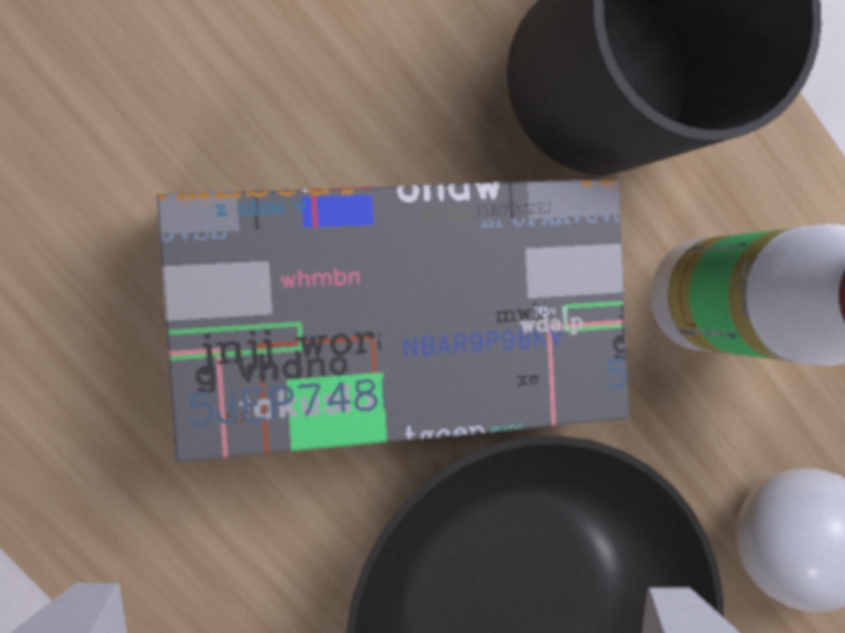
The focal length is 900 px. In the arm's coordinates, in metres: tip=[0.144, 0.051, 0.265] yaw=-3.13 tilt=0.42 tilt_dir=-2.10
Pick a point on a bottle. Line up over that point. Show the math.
Bottle: pixel (800, 295)
Spot straight below the gripper: (308, 458)
Offset right in the picture ≈ 0.147 m
Offset up in the picture ≈ 0.063 m
Picture right, in the arm's axes = (cos(yaw), sin(yaw)) = (cos(-3.13), sin(-3.13)) = (-1.000, -0.012)
Picture up, in the arm's axes = (-sin(yaw), cos(yaw)) = (0.012, -1.000)
Move = offset right × picture right + offset up × picture up = 0.147 × (-1.000, -0.012) + 0.063 × (0.012, -1.000) = (-0.146, -0.065) m
Target = tip + move = (0.144, 0.051) + (-0.146, -0.065) = (-0.002, -0.014) m
Distance to move = √((-0.146)² + (-0.065)²) = 0.160 m
Lined up before moving (within 0.02 m)? 0.160 ≥ 0.02, so no
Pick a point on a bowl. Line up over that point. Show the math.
Bowl: pixel (522, 595)
Spot straight below the gripper: (308, 458)
Offset right in the picture ≈ 0.086 m
Offset up in the picture ≈ -0.059 m
Picture right, in the arm's axes = (cos(yaw), sin(yaw)) = (cos(-3.13), sin(-3.13)) = (-1.000, -0.012)
Picture up, in the arm's axes = (-sin(yaw), cos(yaw)) = (0.012, -1.000)
Move = offset right × picture right + offset up × picture up = 0.086 × (-1.000, -0.012) + (-0.059) × (0.012, -1.000) = (-0.087, 0.058) m
Target = tip + move = (0.144, 0.051) + (-0.087, 0.058) = (0.057, 0.109) m
Distance to move = √((-0.087)² + 0.058²) = 0.105 m
Lined up before moving (within 0.02 m)? 0.105 ≥ 0.02, so no
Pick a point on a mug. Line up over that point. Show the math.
Mug: pixel (670, 37)
Spot straight below the gripper: (308, 458)
Offset right in the picture ≈ 0.147 m
Offset up in the picture ≈ 0.169 m
Picture right, in the arm's axes = (cos(yaw), sin(yaw)) = (cos(-3.13), sin(-3.13)) = (-1.000, -0.012)
Picture up, in the arm's axes = (-sin(yaw), cos(yaw)) = (0.012, -1.000)
Move = offset right × picture right + offset up × picture up = 0.147 × (-1.000, -0.012) + 0.169 × (0.012, -1.000) = (-0.145, -0.171) m
Target = tip + move = (0.144, 0.051) + (-0.145, -0.171) = (-0.001, -0.120) m
Distance to move = √((-0.145)² + (-0.171)²) = 0.224 m
Lined up before moving (within 0.02 m)? 0.224 ≥ 0.02, so no
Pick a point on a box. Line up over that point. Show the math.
Box: pixel (391, 313)
Spot straight below the gripper: (308, 458)
Offset right in the picture ≈ 0.023 m
Offset up in the picture ≈ 0.057 m
Picture right, in the arm's axes = (cos(yaw), sin(yaw)) = (cos(-3.13), sin(-3.13)) = (-1.000, -0.012)
Picture up, in the arm's axes = (-sin(yaw), cos(yaw)) = (0.012, -1.000)
Move = offset right × picture right + offset up × picture up = 0.023 × (-1.000, -0.012) + 0.057 × (0.012, -1.000) = (-0.022, -0.057) m
Target = tip + move = (0.144, 0.051) + (-0.022, -0.057) = (0.122, -0.006) m
Distance to move = √((-0.022)² + (-0.057)²) = 0.061 m
Lined up before moving (within 0.02 m)? 0.061 ≥ 0.02, so no
